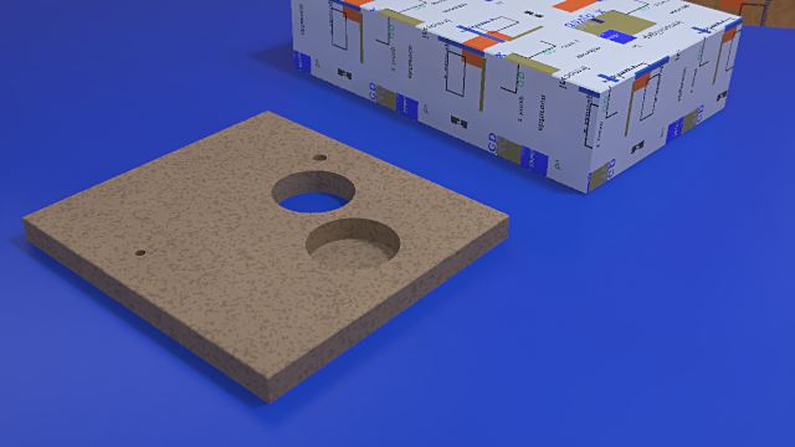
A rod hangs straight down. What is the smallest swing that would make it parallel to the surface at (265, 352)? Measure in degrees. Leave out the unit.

90

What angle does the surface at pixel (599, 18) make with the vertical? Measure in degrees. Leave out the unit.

90

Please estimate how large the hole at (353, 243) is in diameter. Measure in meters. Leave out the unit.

0.042

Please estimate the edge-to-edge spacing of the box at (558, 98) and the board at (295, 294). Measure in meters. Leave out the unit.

0.059

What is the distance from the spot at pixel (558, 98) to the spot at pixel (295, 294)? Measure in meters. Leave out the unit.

0.173

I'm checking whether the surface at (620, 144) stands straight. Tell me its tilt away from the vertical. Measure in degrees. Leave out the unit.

0

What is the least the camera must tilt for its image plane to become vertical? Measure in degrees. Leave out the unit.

32

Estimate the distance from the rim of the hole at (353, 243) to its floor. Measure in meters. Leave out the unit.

0.011

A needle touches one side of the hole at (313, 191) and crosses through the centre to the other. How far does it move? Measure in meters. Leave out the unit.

0.040

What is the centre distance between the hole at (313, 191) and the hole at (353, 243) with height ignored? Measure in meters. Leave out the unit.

0.049

